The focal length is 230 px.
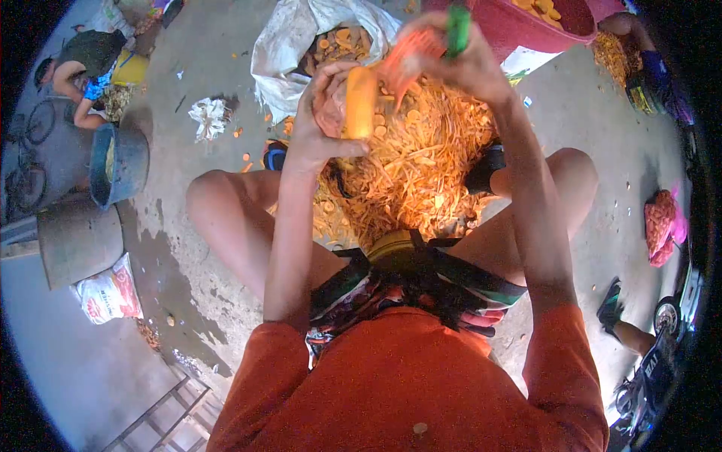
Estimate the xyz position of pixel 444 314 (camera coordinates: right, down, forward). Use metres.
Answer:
(0.159, 0.152, 0.361)

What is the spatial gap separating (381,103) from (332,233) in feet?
1.564

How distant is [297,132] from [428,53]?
18.0cm

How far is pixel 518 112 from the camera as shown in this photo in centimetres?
19.3

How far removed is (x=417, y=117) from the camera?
507mm

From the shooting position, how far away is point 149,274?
1.112 meters

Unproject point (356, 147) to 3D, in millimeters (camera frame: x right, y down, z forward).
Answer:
(4, -74, 208)

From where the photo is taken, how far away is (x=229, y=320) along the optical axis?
3.379 ft

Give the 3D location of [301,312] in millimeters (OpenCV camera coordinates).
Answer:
(-75, 125, 318)

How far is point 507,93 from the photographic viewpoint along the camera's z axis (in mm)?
182

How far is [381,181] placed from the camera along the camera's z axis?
66.4cm

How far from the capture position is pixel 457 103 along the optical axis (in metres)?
0.585

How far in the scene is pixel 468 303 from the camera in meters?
0.356

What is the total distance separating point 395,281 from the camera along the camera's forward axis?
0.430 m
